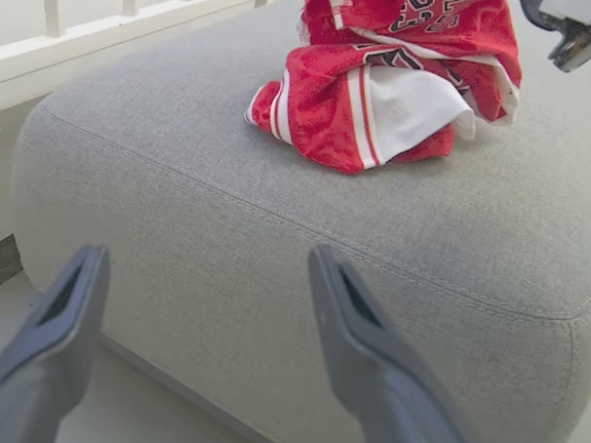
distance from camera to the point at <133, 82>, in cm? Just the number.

46.2

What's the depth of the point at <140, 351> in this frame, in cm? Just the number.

47.7

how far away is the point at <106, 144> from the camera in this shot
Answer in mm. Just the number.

414

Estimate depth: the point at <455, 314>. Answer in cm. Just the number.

35.7

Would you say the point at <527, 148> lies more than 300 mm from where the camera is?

yes

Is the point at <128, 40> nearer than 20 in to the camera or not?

no

